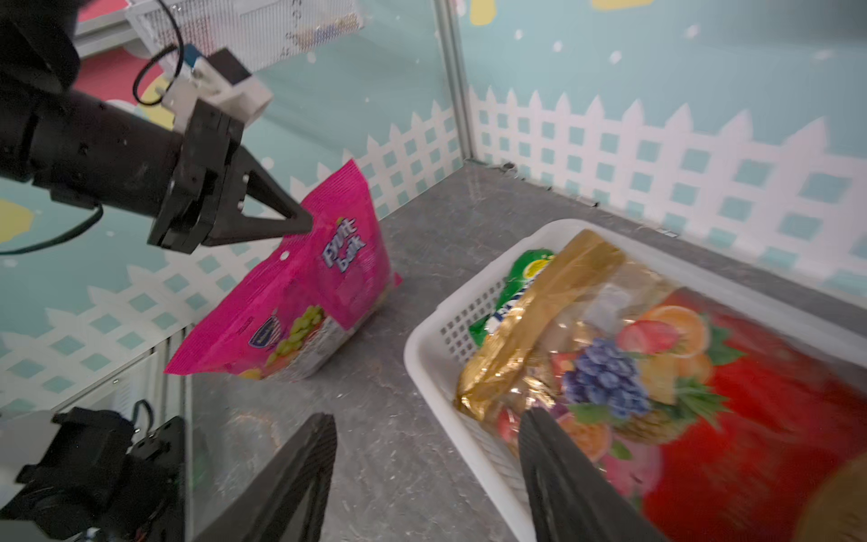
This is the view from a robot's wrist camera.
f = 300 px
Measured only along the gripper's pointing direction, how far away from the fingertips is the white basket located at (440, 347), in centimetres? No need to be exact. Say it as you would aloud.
Twenty centimetres.
